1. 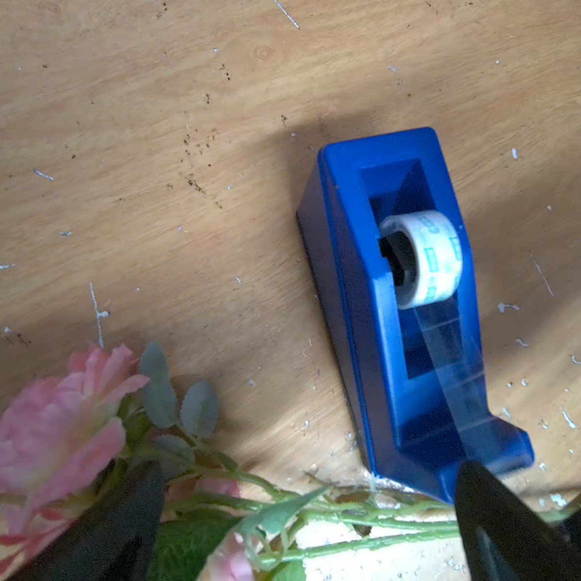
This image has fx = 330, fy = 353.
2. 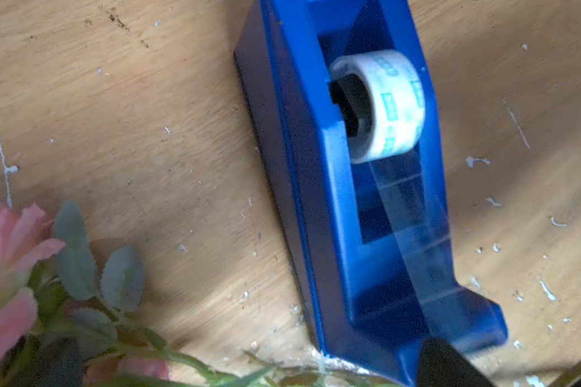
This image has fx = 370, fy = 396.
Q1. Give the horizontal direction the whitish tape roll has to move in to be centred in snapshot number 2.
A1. Left.

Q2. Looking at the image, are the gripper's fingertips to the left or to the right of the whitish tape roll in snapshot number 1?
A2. Left.

